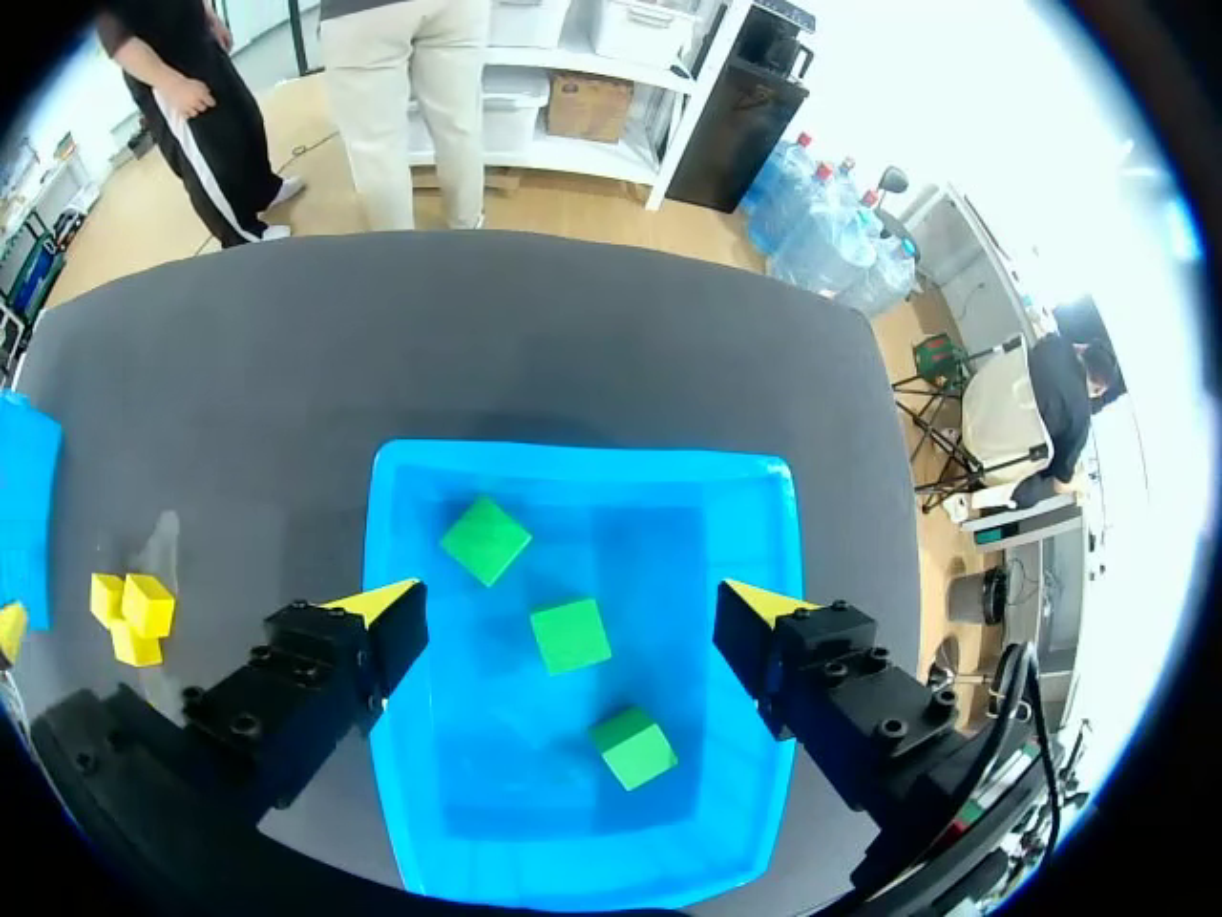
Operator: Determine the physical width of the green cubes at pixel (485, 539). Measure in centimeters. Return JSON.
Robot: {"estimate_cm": 3.0}
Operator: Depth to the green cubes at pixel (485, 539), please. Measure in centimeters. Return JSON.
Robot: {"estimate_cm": 16.9}
